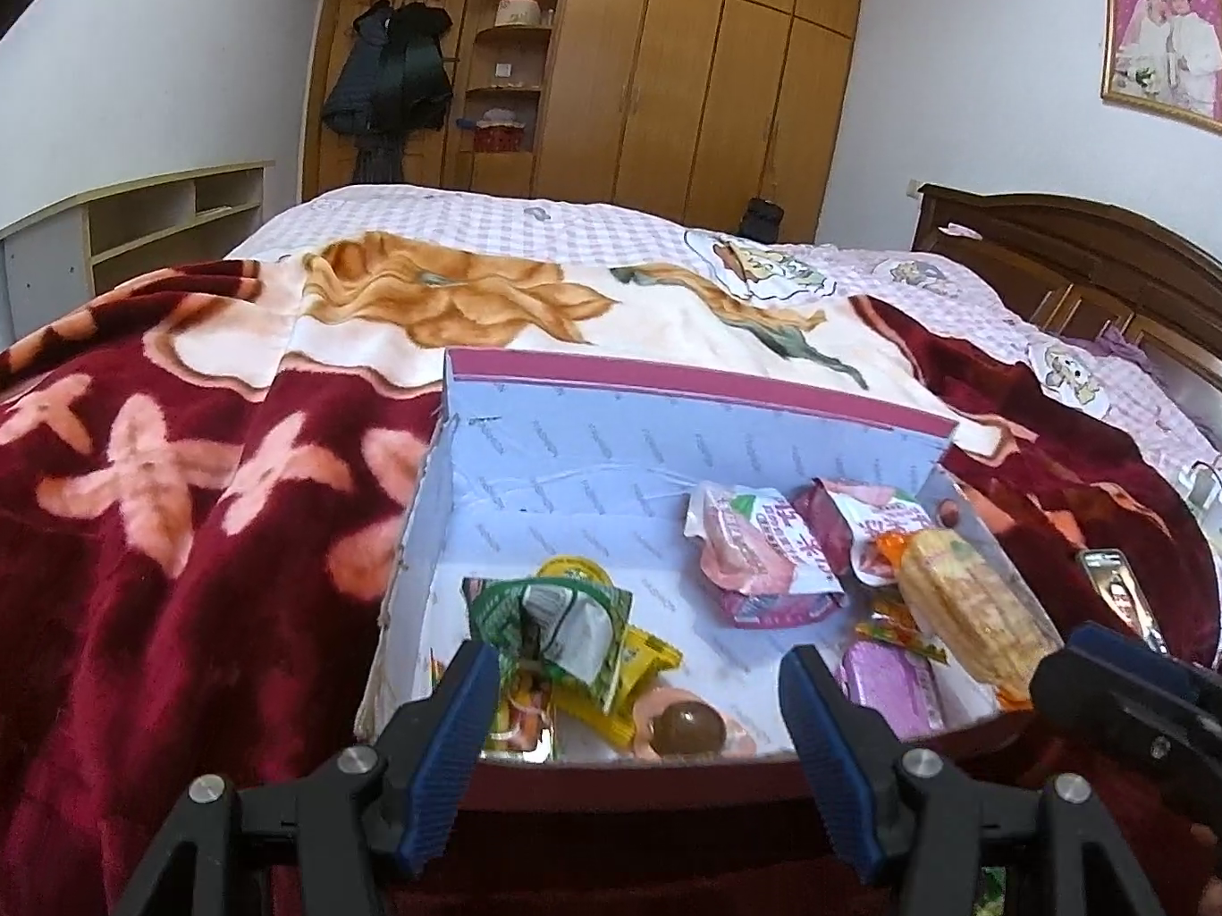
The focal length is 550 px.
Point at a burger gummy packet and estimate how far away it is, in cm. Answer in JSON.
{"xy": [770, 571], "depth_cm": 22.8}
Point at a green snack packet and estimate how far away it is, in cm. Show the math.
Location: (570, 624)
Edge pixels: (468, 614), (621, 652)
Size in pixels = √((621 − 468)² + (652 − 614)²) = 158 px
Real size ≈ 5.4 cm
Depth = focal length × real size ÷ size in pixels = 550 × 5.4 ÷ 158 = 18.8 cm
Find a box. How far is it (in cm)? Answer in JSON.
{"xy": [556, 450], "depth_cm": 26.7}
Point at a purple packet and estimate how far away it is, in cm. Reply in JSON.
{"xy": [889, 680], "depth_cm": 20.8}
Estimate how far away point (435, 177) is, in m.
2.616
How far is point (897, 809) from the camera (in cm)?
6.6
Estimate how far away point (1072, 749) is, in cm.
19.7
